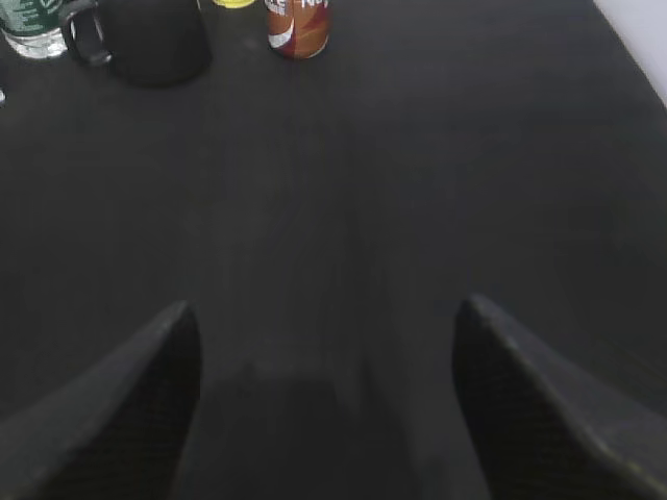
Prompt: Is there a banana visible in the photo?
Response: No, there is not.

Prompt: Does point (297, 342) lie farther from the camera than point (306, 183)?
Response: no

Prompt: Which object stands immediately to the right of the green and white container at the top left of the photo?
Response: Mug

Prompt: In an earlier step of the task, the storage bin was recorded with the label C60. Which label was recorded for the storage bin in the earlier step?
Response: The label recorded for the storage bin was C60.

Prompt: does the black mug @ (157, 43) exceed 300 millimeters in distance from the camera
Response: yes

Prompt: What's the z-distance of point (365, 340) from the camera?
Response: 303 millimeters

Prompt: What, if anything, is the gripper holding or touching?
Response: The gripper is not holding anything.

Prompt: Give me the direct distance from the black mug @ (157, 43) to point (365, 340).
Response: 287 millimeters

